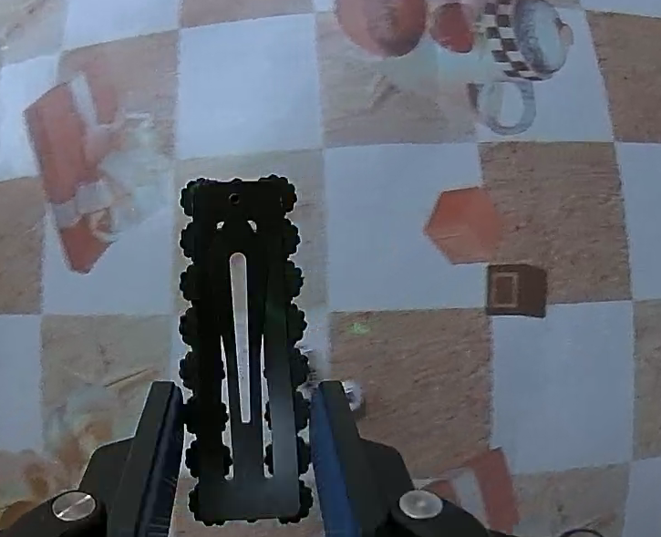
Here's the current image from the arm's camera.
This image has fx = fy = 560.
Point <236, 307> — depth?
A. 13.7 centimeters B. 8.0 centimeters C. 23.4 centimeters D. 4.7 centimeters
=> A
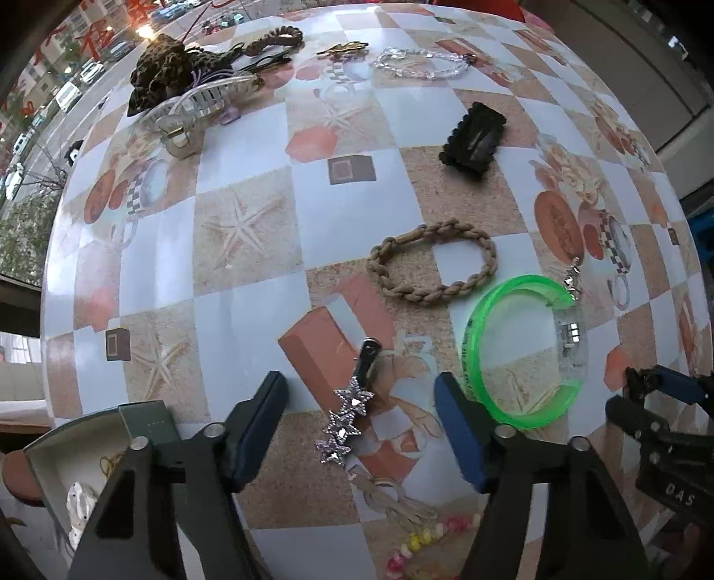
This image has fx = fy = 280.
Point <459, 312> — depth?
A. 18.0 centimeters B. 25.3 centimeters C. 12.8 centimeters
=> C
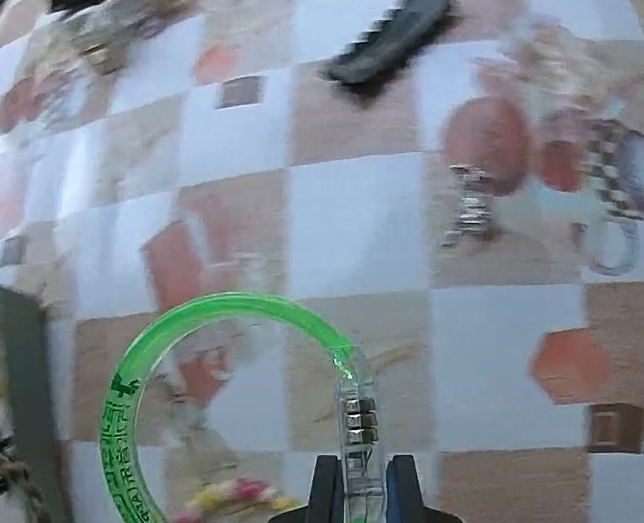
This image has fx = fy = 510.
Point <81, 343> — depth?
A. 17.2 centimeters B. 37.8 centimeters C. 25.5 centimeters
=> C
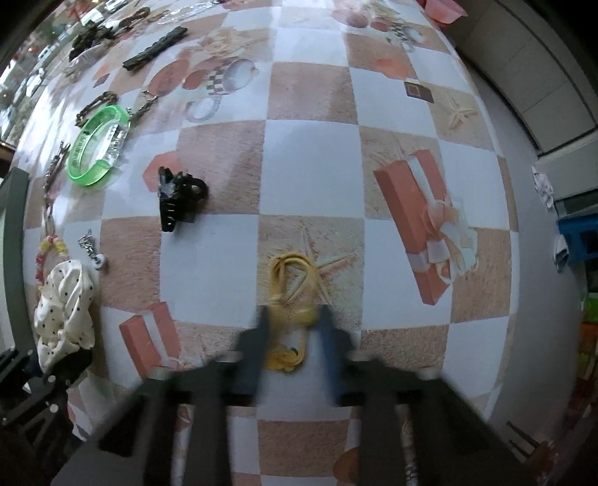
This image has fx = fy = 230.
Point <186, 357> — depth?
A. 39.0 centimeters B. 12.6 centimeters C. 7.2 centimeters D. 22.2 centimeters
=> B
